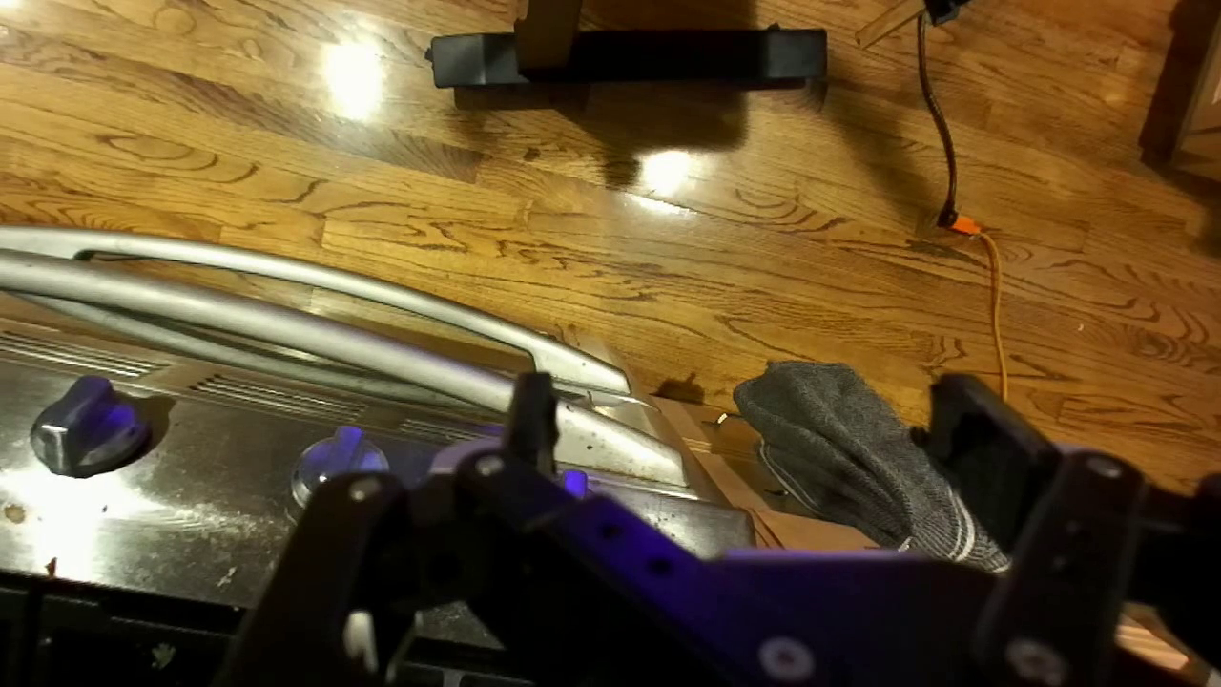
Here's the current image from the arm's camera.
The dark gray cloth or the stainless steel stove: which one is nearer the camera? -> The stainless steel stove
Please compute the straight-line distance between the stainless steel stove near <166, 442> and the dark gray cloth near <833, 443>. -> 0.580 meters
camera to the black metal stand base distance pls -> 1.208 meters
